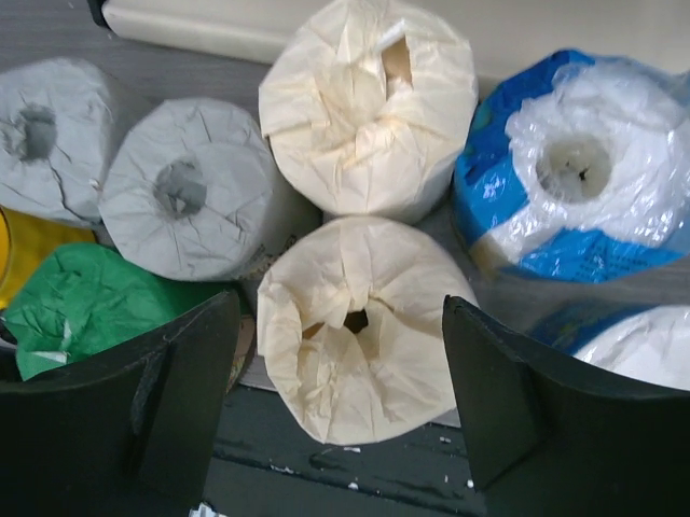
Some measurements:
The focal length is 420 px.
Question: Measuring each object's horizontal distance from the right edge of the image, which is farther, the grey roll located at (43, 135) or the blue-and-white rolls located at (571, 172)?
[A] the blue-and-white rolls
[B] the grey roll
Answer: [B]

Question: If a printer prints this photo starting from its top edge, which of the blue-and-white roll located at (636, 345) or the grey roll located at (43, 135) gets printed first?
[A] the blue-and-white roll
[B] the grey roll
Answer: [B]

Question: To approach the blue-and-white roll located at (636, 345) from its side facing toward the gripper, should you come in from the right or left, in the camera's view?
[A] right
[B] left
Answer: [B]

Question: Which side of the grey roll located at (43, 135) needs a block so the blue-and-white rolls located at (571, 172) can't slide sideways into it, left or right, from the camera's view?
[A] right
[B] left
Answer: [A]

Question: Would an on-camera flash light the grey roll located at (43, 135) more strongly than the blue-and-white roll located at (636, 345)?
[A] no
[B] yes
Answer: [A]

